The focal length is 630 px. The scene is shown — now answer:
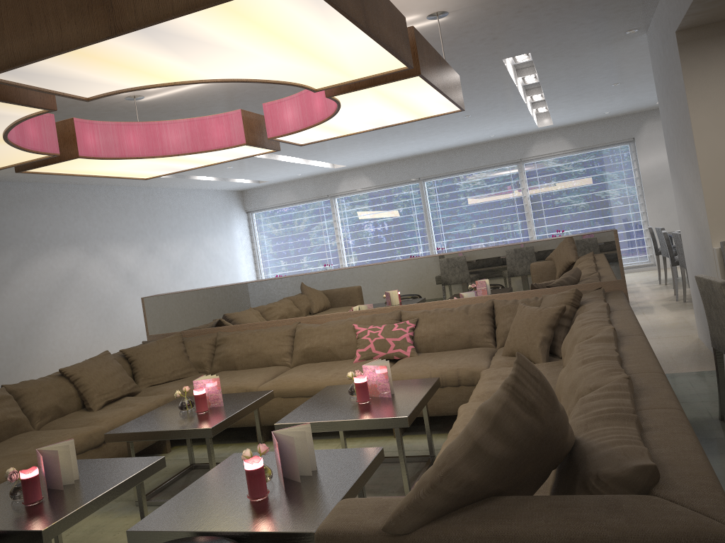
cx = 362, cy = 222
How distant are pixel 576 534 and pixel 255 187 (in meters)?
11.1

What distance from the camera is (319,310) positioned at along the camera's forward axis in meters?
4.75

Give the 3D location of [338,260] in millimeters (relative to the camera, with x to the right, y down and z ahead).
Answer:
(-461, 723, 11813)

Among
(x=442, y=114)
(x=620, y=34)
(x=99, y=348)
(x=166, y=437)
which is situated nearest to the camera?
(x=166, y=437)

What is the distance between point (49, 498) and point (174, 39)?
1796mm

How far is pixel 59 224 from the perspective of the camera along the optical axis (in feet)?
25.7

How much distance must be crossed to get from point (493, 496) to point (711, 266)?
331 centimetres

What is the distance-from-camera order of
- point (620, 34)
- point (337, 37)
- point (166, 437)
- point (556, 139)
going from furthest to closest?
point (556, 139) → point (620, 34) → point (166, 437) → point (337, 37)

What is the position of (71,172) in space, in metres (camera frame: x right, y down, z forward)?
(-1.83, -0.31, 3.94)

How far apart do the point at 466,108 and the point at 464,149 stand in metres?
3.66

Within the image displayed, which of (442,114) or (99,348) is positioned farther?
(99,348)

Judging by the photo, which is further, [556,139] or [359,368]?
[556,139]

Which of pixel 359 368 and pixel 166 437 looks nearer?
pixel 166 437

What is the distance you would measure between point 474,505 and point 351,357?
301 cm

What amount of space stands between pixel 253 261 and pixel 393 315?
8240 mm

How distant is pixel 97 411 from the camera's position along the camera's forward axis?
394cm

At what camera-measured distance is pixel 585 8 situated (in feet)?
13.8

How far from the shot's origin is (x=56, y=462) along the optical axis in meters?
2.48

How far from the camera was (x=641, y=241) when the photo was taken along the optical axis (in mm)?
10088

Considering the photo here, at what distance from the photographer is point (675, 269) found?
682 cm

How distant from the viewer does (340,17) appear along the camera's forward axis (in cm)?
196

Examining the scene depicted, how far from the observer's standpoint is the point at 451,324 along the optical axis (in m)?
4.08

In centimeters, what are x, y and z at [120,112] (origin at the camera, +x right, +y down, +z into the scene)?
(-192, -87, 496)
